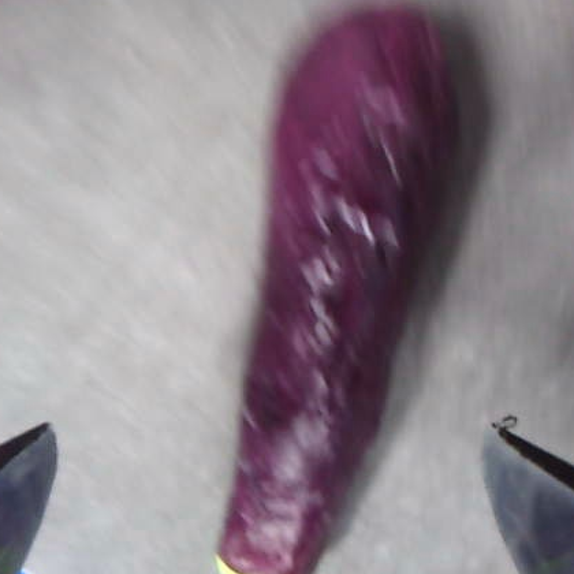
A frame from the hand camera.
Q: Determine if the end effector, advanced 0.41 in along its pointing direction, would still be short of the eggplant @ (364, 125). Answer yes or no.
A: Yes
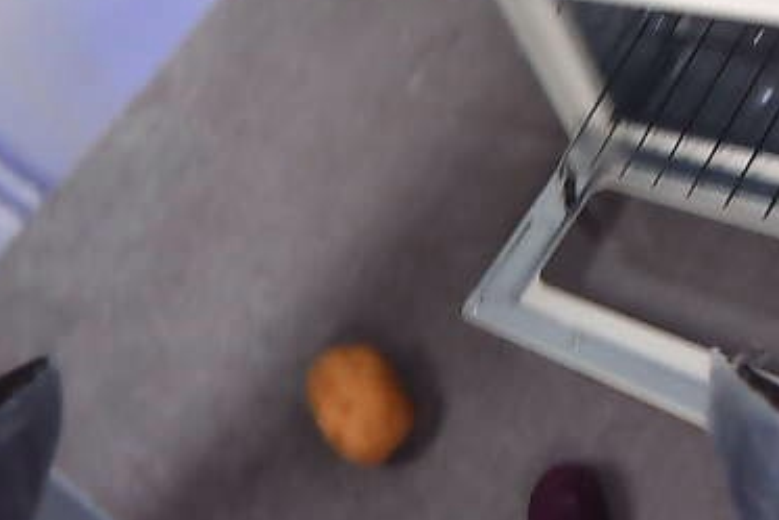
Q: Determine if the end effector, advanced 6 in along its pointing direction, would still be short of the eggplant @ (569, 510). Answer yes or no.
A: Yes
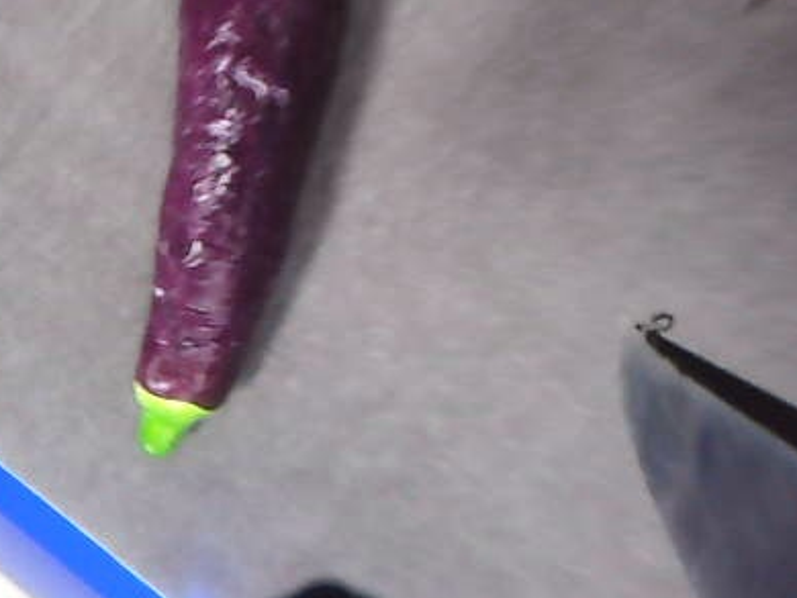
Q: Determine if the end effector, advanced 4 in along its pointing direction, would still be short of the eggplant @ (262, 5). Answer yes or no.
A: Yes
